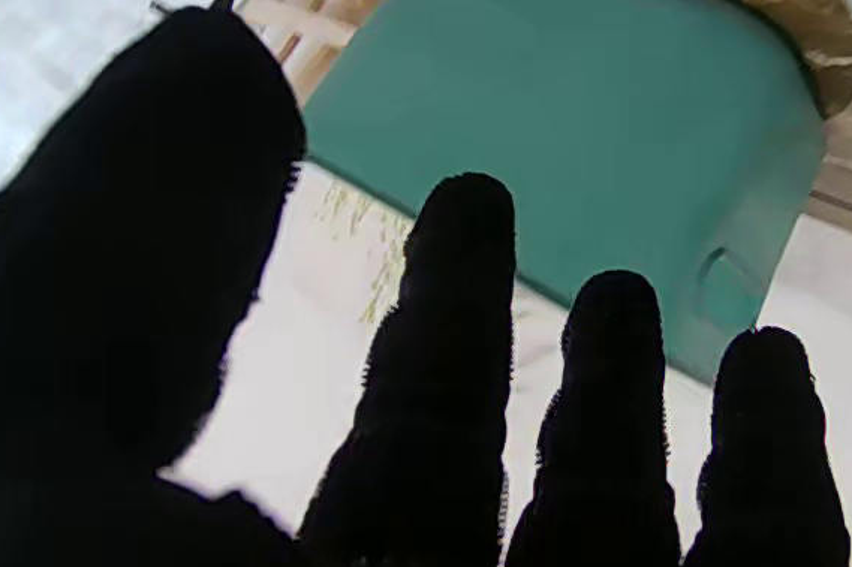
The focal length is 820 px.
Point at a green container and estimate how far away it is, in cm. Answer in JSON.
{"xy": [542, 68], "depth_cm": 36.3}
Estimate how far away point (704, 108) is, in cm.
33.1
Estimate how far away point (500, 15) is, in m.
0.384
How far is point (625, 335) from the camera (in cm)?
12.2
